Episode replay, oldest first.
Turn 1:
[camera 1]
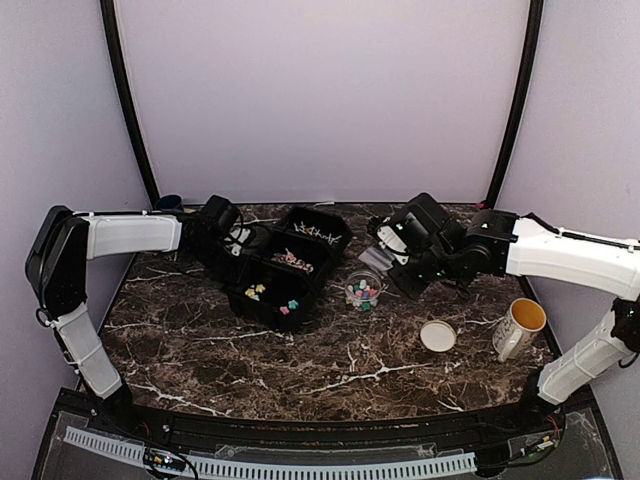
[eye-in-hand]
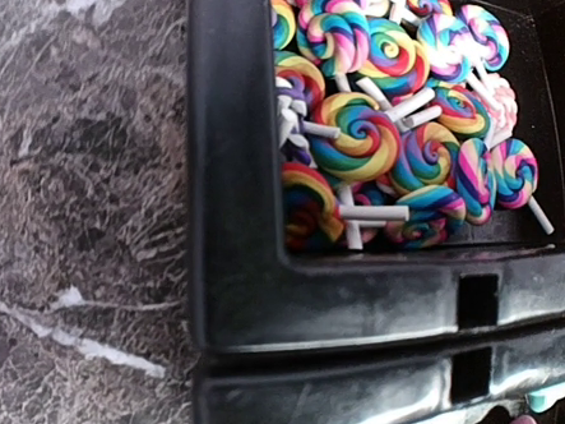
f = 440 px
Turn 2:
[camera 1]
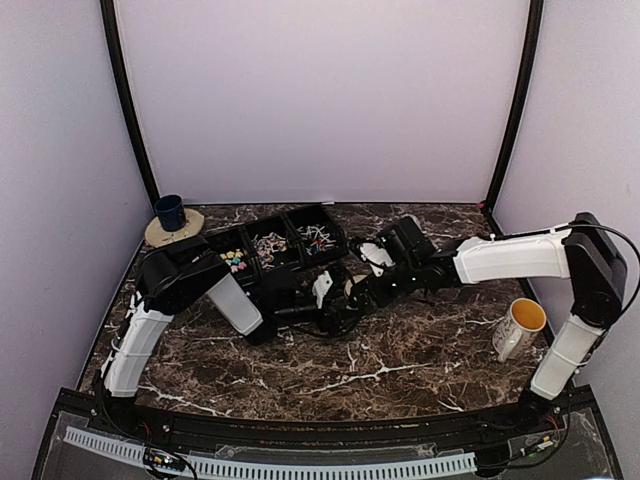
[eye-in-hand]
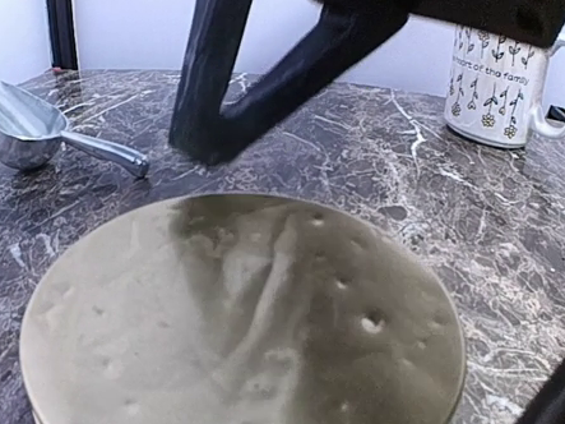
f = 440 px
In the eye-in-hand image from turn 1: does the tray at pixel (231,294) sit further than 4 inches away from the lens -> no
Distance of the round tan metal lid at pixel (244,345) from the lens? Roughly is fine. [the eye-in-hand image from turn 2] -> 3 inches
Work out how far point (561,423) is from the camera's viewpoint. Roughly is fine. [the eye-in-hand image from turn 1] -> 6 inches
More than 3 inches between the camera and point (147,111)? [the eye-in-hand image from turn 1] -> yes
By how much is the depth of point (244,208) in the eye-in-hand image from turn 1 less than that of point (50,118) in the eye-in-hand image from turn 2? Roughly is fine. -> 9 inches
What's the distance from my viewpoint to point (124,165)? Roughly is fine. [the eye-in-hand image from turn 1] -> 6 inches
